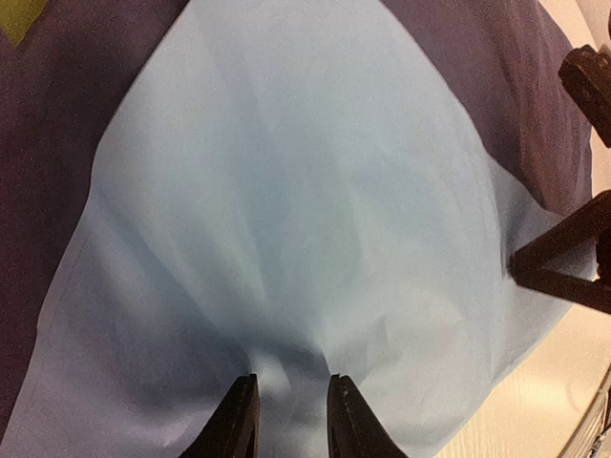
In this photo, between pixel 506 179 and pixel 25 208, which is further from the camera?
pixel 506 179

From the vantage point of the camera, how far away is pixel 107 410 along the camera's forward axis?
0.250 ft

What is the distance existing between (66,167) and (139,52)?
0.135 ft

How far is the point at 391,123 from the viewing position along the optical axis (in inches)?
4.62

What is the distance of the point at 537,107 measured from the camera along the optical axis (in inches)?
6.72

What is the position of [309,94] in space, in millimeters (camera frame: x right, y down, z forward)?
(4, -43, 104)

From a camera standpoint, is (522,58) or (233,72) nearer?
(233,72)

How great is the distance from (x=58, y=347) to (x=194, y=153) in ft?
0.234

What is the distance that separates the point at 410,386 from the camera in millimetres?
118

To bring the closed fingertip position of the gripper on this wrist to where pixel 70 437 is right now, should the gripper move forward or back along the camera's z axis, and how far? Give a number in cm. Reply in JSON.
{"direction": "back", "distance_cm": 2.3}

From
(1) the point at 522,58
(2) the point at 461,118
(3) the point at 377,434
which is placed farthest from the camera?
(1) the point at 522,58

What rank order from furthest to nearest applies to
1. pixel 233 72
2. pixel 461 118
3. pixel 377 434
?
pixel 461 118 → pixel 233 72 → pixel 377 434

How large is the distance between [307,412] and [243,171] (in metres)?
0.083

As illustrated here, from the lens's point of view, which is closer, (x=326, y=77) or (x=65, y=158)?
(x=65, y=158)

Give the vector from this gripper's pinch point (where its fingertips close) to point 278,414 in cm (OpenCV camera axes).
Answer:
(-0.7, 1.2, 0.1)

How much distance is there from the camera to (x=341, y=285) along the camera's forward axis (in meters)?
0.106

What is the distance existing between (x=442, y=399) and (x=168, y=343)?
122mm

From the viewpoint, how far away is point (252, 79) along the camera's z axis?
0.097 metres

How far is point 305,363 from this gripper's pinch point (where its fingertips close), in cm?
0.9

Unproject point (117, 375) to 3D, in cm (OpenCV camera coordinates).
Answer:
(-5.3, 4.5, 7.9)

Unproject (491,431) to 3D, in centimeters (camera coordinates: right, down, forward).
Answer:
(11.9, 12.8, 14.6)

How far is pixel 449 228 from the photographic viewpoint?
12.7cm

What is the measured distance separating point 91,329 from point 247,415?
0.165 ft

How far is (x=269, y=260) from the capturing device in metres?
0.098

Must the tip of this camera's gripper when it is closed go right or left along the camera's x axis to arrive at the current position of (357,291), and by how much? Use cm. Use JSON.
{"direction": "right", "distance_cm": 2.0}

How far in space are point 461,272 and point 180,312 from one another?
114 millimetres

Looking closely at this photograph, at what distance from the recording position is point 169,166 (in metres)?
0.087
